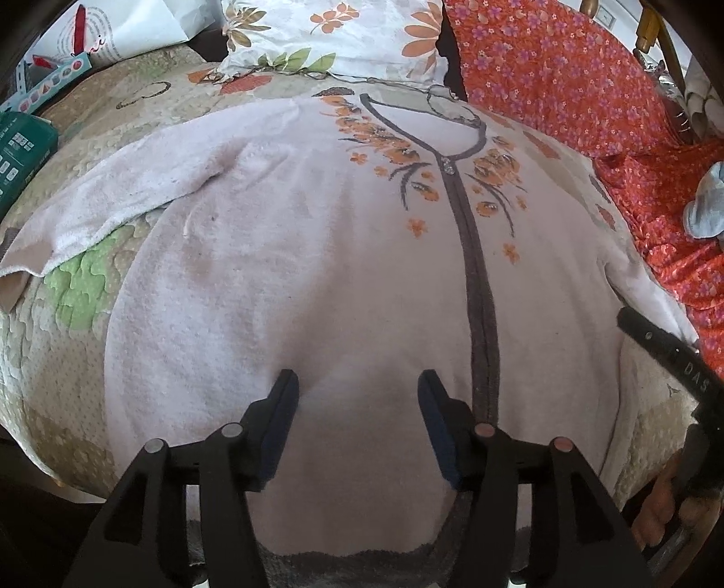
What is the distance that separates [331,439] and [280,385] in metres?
0.04

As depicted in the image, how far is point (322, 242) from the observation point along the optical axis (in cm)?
16.7

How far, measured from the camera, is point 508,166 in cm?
27.7

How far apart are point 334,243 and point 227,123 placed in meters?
0.21

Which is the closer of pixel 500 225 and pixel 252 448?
pixel 252 448

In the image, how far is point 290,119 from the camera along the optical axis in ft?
0.84

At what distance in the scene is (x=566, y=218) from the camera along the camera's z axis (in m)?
0.26

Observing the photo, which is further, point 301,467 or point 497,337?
point 497,337

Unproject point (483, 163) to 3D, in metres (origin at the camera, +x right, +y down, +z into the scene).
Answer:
(0.140, -0.156, 0.262)

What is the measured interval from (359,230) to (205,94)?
0.36 m

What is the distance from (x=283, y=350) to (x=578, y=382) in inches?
7.73

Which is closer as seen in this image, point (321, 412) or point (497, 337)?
point (321, 412)

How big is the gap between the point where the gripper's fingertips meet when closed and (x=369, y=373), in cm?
0.6

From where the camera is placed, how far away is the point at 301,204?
182 millimetres

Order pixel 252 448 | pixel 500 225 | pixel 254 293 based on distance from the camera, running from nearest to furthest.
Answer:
pixel 252 448, pixel 254 293, pixel 500 225

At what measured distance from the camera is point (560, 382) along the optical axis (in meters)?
0.14

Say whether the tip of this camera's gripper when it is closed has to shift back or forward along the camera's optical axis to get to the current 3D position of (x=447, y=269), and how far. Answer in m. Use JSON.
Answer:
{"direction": "forward", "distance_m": 0.042}

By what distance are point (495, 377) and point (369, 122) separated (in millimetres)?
293

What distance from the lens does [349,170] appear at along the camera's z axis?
0.705 feet

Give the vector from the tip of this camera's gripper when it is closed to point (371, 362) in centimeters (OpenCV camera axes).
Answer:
(0.7, -0.6, 0.4)

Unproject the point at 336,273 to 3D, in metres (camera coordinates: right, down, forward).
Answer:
(-0.012, -0.017, 0.157)

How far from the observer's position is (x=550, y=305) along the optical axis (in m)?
0.18

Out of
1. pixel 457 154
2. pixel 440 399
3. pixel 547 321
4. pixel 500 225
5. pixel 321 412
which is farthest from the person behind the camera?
pixel 457 154

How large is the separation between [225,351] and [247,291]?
0.04 meters

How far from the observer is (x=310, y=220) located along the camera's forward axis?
17.5 cm

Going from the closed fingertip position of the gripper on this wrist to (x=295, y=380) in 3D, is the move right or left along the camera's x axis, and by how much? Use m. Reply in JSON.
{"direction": "left", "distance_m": 0.027}

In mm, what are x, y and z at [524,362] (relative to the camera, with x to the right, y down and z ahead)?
(101, 37, 146)
